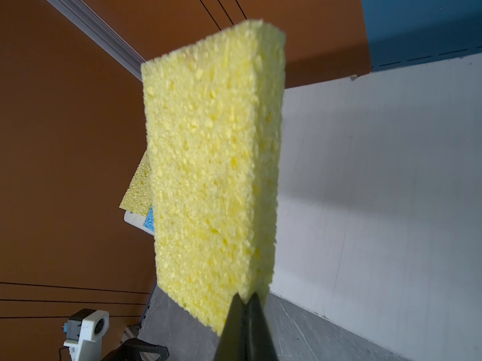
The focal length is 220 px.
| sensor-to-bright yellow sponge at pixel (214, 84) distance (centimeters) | 7.9 |
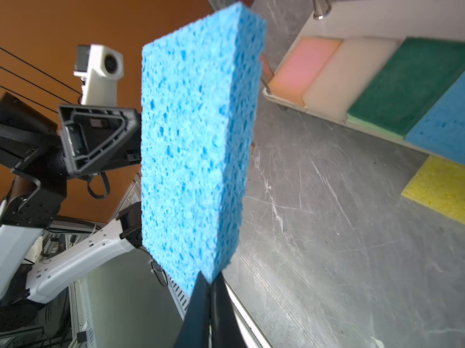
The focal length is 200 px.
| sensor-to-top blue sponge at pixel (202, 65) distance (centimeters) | 7.3 |
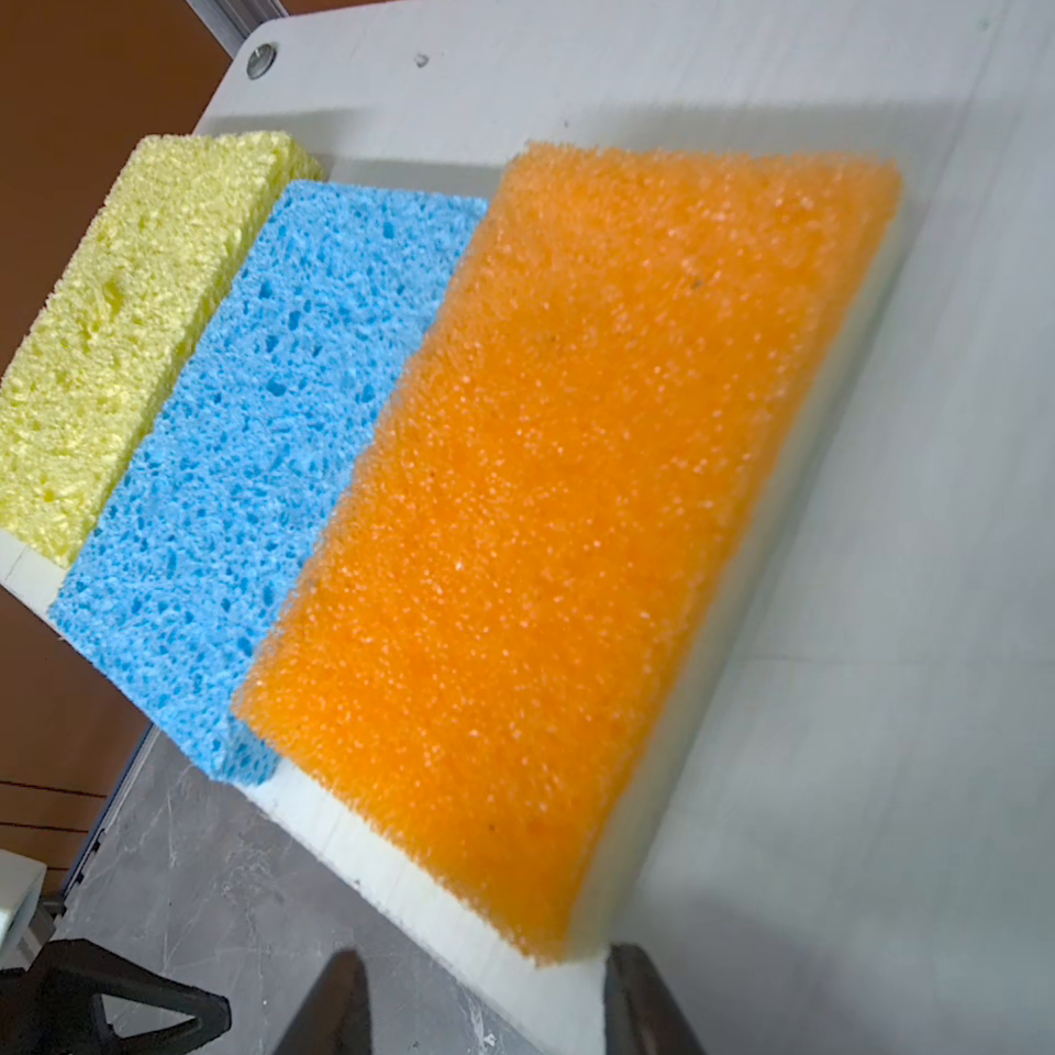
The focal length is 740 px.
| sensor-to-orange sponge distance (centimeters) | 11.1 |
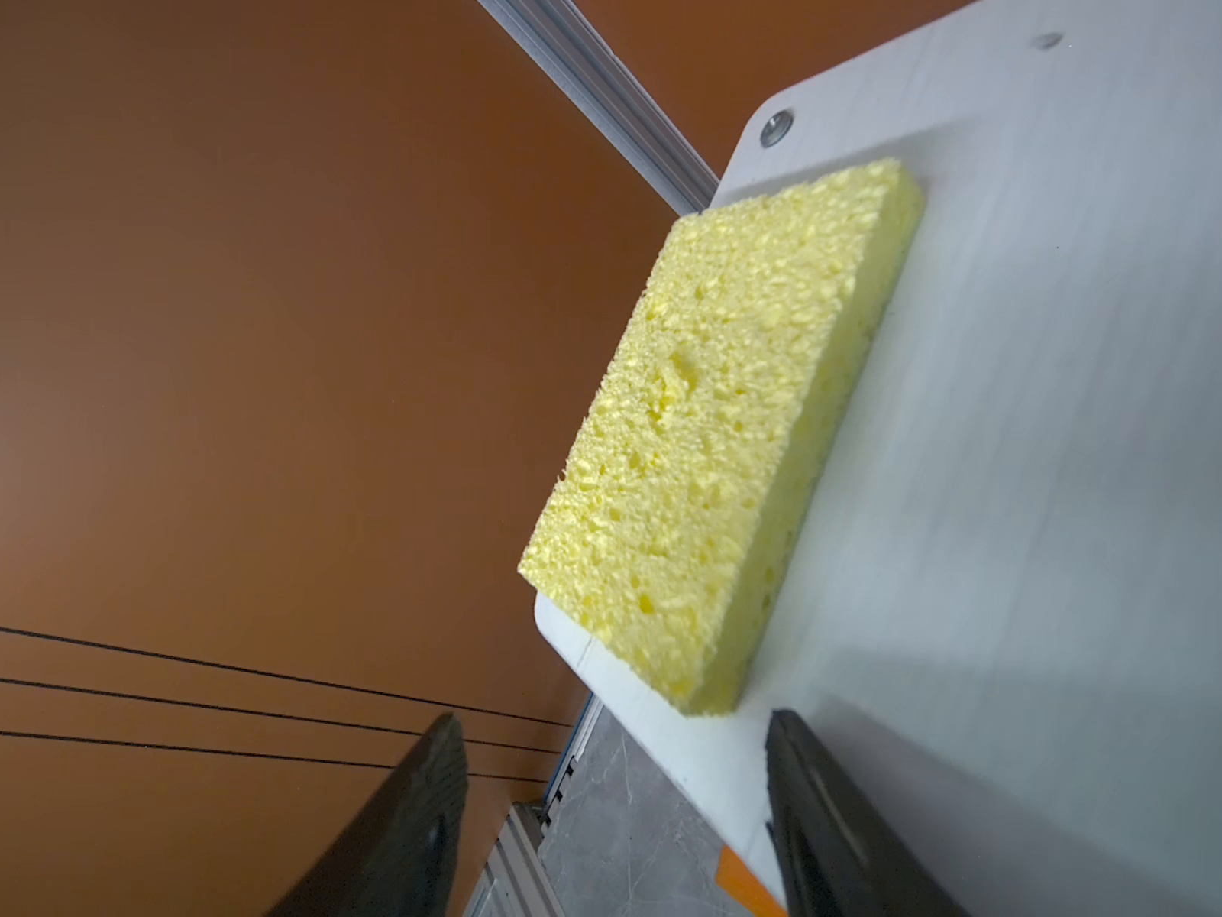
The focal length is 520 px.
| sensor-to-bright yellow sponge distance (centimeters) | 12.1 |
